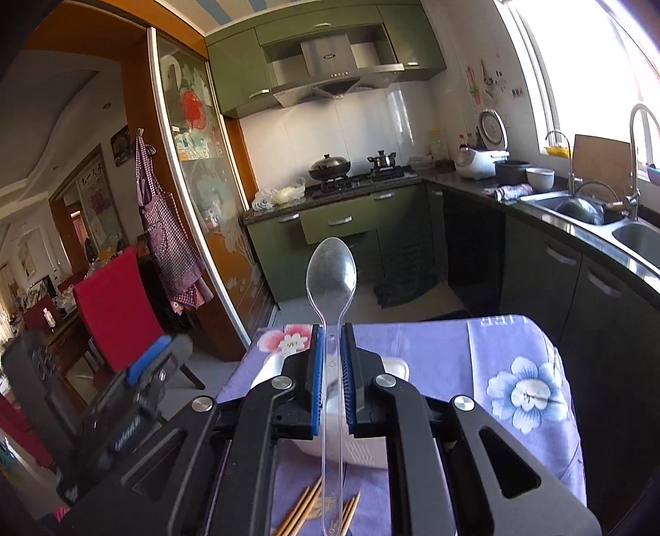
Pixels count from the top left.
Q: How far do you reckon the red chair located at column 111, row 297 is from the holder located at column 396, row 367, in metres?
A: ~1.19 metres
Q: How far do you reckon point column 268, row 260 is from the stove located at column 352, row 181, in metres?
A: ~0.85 metres
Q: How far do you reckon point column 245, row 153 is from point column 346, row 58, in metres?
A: ~1.14 metres
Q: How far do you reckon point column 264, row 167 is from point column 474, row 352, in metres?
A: ~2.11 metres
